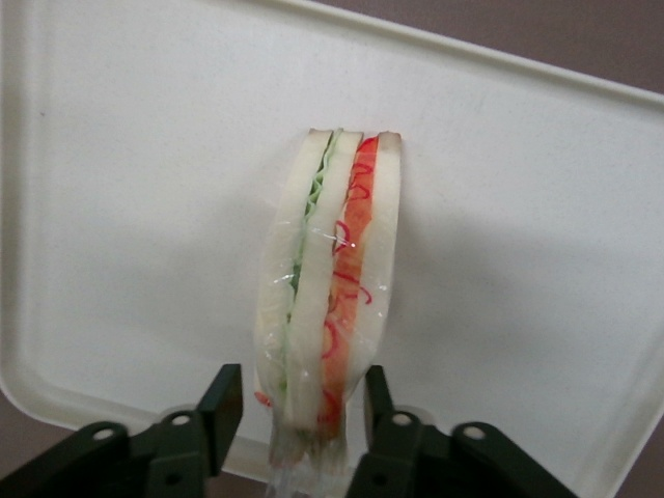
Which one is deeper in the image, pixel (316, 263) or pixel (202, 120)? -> pixel (202, 120)
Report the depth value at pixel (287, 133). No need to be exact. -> 203 millimetres
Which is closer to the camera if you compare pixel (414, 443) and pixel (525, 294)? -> pixel (414, 443)
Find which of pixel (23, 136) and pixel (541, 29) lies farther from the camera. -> pixel (23, 136)
